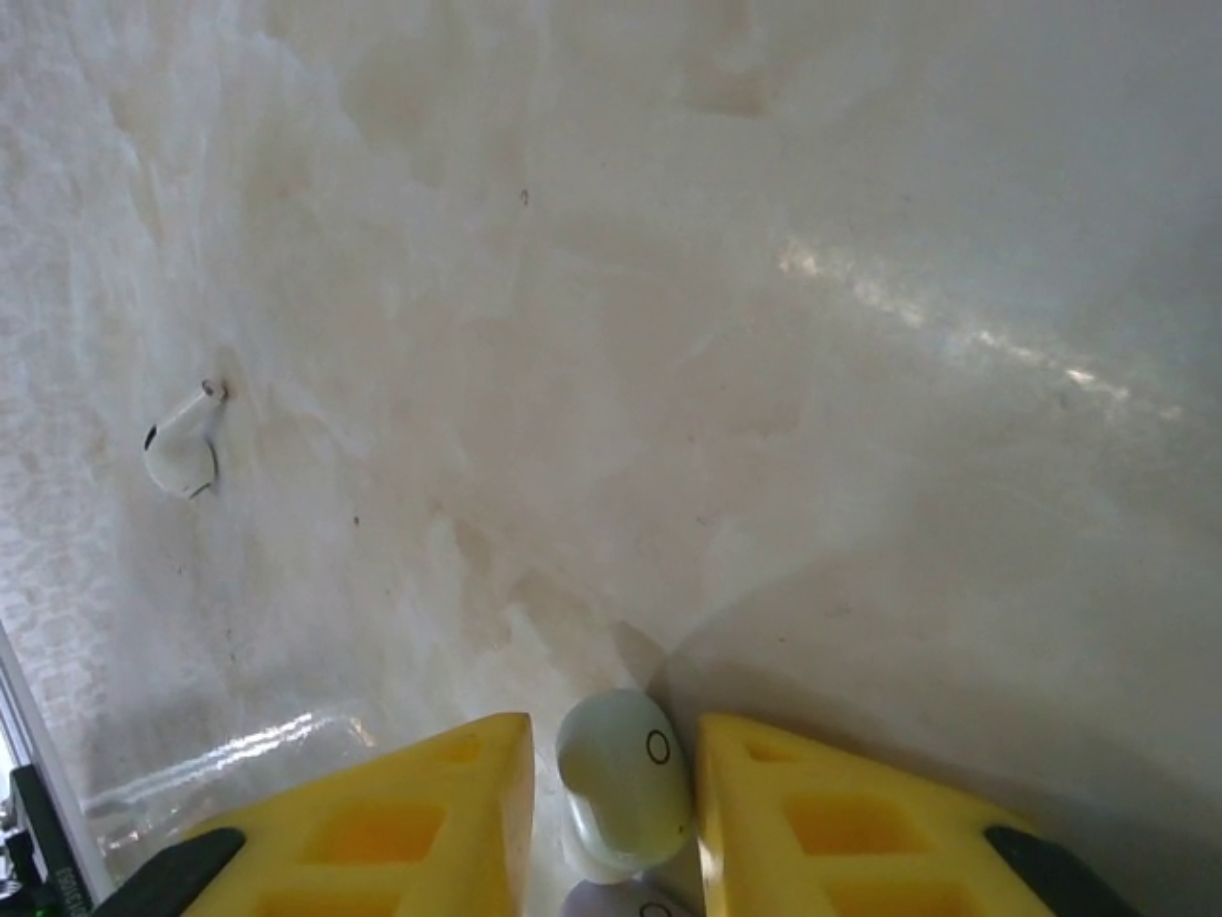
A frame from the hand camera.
Any idea how wide the whitish-mint earbud is in inches?
About 0.6 inches across.
From the image, estimate how long the whitish-mint earbud really is. I need it in inches.
About 0.8 inches, I think.
